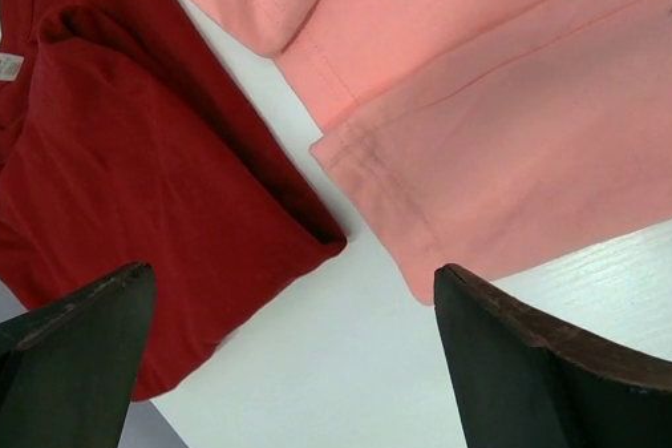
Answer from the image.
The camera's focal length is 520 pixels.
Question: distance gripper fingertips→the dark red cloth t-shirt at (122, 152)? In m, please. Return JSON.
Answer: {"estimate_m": 0.186}

